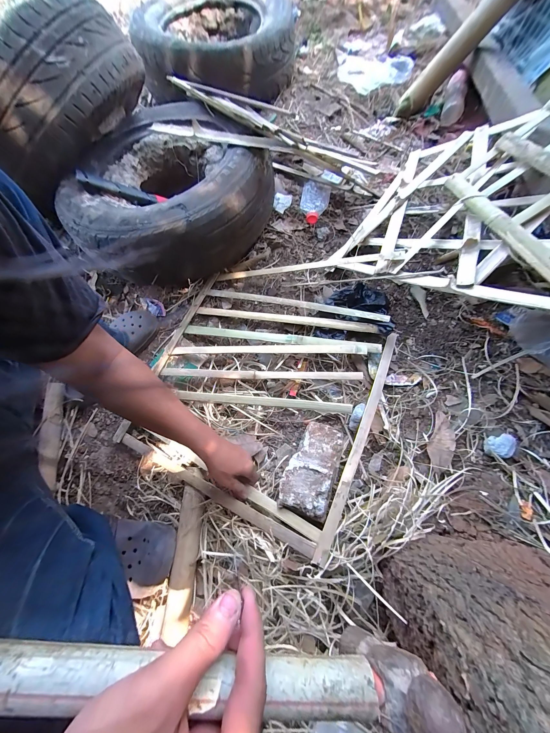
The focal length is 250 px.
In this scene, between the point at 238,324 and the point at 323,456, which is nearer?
the point at 323,456

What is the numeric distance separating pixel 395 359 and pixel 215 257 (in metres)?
0.561

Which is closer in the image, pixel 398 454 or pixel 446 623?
pixel 446 623

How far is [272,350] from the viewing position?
61.4 cm

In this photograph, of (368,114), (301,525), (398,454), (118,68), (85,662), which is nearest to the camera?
(85,662)

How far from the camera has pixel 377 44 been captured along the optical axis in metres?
1.369

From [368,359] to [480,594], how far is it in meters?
0.437

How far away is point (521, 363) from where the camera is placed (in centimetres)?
58.2

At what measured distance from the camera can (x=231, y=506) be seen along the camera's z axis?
47.3 centimetres

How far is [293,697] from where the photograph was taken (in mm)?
141

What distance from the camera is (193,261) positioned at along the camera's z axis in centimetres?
73.5

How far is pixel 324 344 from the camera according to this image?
59.9cm

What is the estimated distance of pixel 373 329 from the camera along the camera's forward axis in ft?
1.981

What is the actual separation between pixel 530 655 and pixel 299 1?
2.666 meters

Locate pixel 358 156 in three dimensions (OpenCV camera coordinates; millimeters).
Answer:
(322, -812, 974)

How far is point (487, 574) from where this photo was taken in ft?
0.908

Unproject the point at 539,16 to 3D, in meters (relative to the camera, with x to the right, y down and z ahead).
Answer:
(0.915, -1.213, 0.873)

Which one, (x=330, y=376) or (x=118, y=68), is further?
(x=118, y=68)

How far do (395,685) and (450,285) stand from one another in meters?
0.593

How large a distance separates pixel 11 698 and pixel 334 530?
39.4 centimetres

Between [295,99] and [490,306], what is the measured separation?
1.206m

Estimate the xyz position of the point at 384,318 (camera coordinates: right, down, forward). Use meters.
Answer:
(0.261, -0.115, 0.600)

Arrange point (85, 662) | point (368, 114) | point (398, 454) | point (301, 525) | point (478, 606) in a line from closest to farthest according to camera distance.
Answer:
point (85, 662) → point (478, 606) → point (301, 525) → point (398, 454) → point (368, 114)
